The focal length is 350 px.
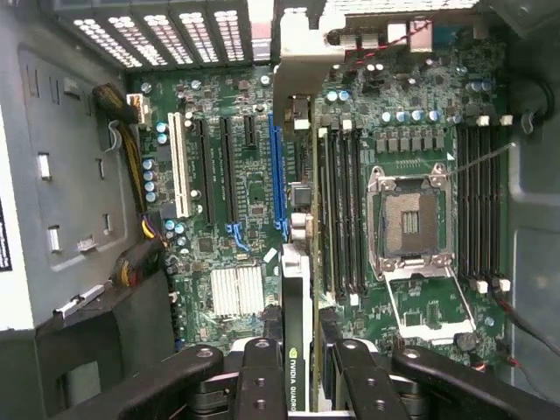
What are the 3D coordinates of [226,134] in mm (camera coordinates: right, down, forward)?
(-44, -67, 287)

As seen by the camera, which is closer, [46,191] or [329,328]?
[329,328]

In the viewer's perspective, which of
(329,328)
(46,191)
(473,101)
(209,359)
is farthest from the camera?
(473,101)

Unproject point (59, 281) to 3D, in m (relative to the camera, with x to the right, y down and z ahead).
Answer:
(-0.118, 0.036, 0.183)

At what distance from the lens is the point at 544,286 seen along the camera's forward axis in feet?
0.91

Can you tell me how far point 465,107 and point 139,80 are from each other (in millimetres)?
281

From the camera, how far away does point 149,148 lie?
29.4 cm

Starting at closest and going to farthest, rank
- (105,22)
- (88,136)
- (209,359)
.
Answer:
1. (209,359)
2. (105,22)
3. (88,136)

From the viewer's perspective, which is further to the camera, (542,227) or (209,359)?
(542,227)

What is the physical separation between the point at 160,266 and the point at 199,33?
0.18 m

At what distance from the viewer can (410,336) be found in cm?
26.7

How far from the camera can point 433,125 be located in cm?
30.1

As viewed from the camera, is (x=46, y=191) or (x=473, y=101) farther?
(x=473, y=101)

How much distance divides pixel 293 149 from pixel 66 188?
0.17m

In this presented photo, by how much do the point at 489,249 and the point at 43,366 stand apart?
1.120ft

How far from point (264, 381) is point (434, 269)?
26.3 centimetres

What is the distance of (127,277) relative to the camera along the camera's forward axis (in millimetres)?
235

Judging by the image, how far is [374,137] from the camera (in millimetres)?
300

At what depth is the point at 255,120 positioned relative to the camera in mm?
295

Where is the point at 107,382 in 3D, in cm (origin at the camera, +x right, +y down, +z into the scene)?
(-9.5, 9.3, 18.8)

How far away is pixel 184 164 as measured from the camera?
0.29 metres

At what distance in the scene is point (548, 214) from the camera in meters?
0.27

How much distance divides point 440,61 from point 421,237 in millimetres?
154
